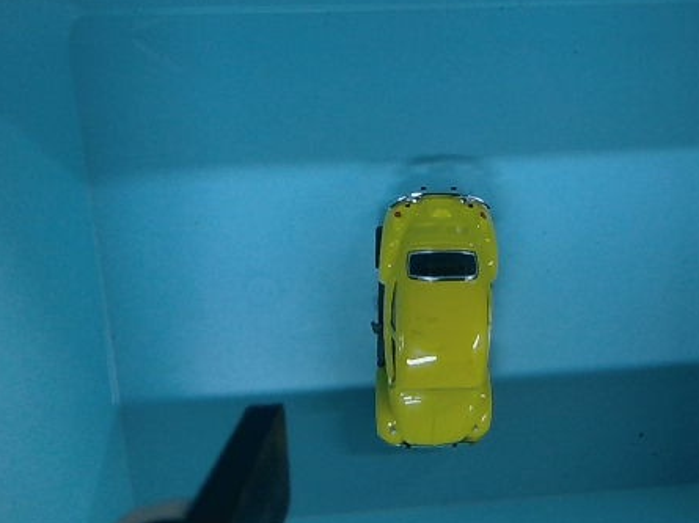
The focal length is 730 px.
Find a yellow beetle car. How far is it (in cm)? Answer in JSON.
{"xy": [437, 248], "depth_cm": 26.5}
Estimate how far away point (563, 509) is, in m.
0.324
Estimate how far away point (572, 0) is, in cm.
27.8
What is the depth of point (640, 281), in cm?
30.9
